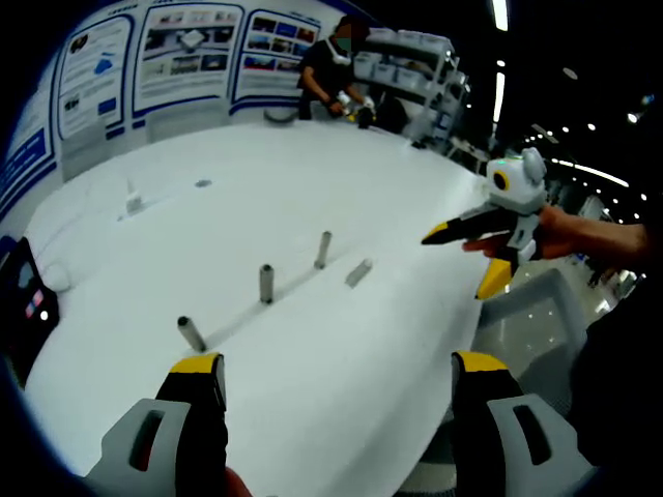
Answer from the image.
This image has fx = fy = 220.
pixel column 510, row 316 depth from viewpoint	27 cm
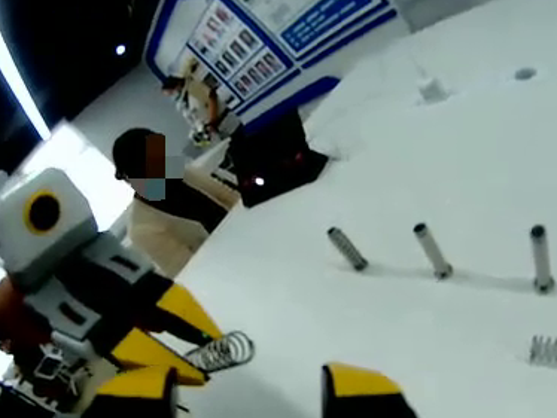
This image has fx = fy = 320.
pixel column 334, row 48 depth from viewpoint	239 cm
